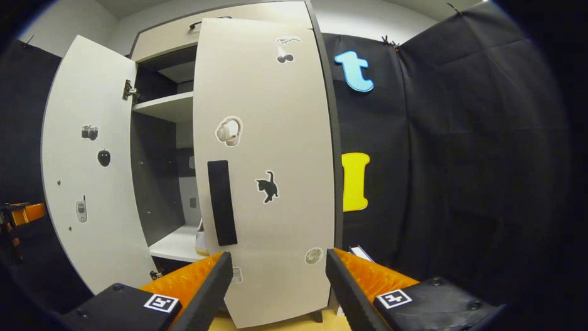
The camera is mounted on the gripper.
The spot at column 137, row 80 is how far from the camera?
I'd estimate 378 millimeters.
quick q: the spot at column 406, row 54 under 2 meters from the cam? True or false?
true
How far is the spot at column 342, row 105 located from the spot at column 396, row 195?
It's about 621 millimeters.
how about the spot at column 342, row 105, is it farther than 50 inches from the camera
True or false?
false
